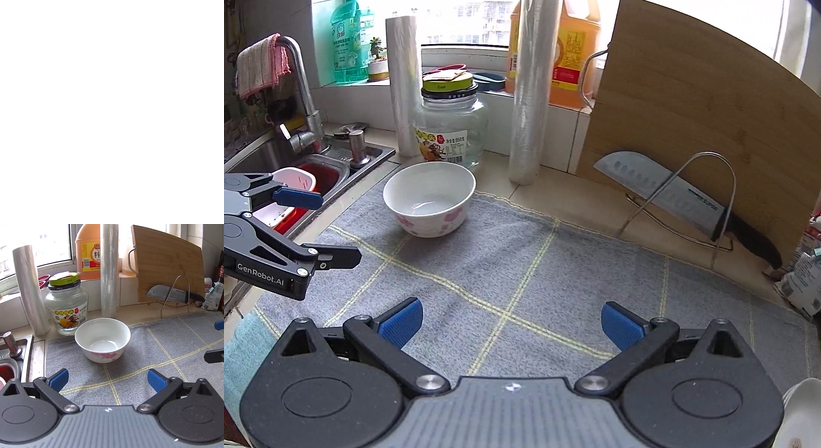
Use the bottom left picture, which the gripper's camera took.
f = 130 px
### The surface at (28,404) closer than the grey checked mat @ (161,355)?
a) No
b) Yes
b

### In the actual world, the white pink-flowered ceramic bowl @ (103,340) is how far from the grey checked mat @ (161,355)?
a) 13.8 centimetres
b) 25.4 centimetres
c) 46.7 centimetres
a

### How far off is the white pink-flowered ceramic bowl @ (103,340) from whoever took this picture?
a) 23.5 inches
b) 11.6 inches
b

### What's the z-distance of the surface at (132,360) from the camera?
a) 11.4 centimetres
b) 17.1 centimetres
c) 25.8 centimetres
c

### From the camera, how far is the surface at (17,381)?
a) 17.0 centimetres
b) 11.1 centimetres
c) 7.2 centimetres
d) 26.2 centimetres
c

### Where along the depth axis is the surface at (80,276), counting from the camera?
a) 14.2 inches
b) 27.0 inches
a

